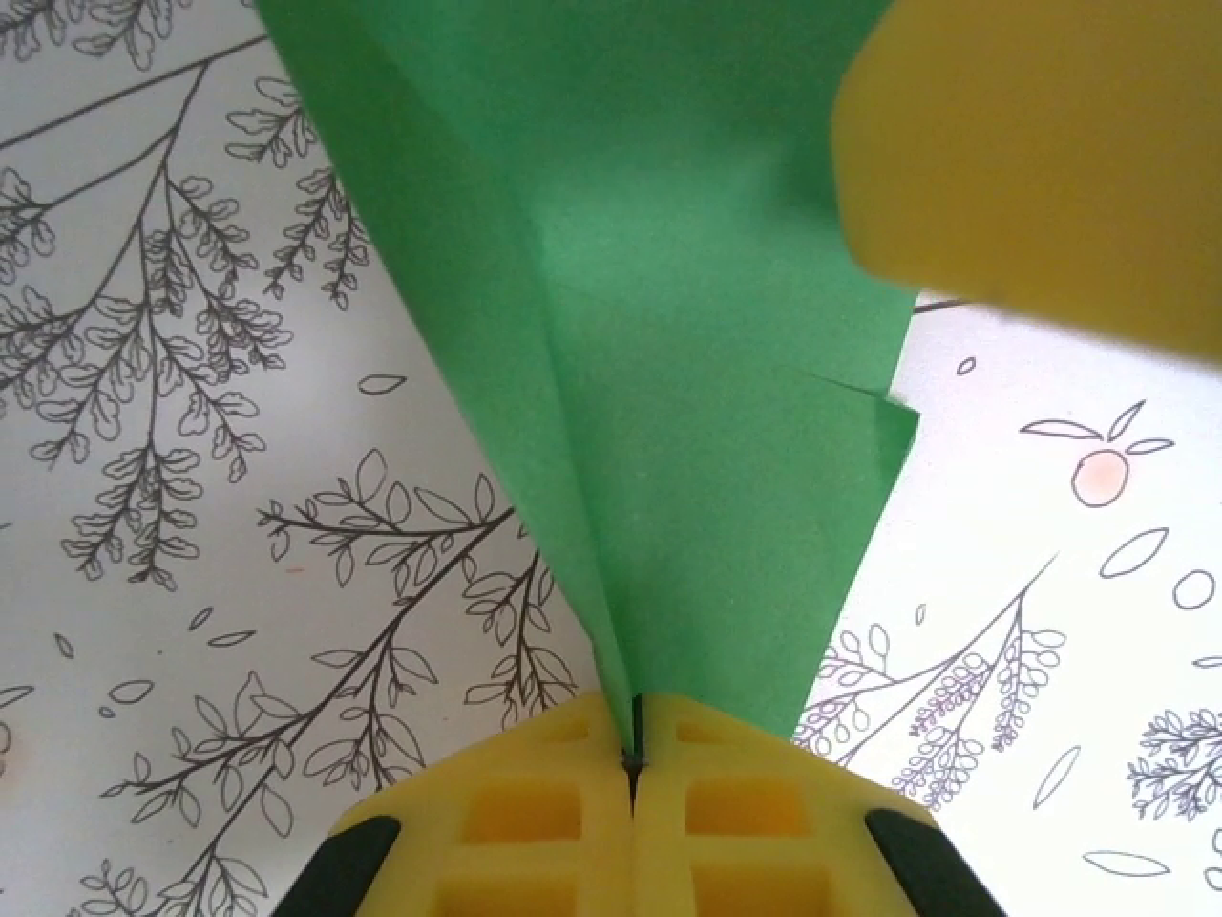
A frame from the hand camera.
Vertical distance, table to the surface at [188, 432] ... 0.0cm
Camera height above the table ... 9.5cm
